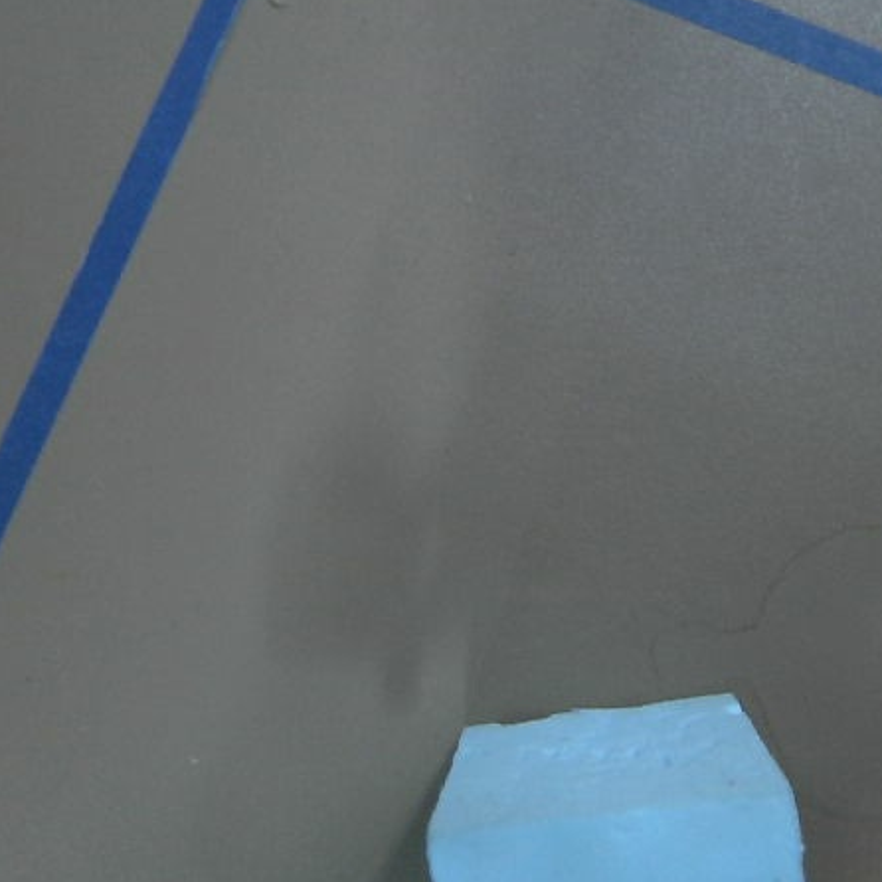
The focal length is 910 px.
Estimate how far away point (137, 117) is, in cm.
21.8
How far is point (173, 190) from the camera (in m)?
0.217
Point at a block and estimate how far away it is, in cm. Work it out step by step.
Position in the image: (653, 795)
Opposite edges: (443, 790), (790, 790)
Apparent size = 790 - 443 = 347 px
Real size ≈ 6.3 cm
Depth = focal length * real size / apparent size = 910 * 6.3 / 347 = 16.5 cm
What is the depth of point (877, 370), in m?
0.212
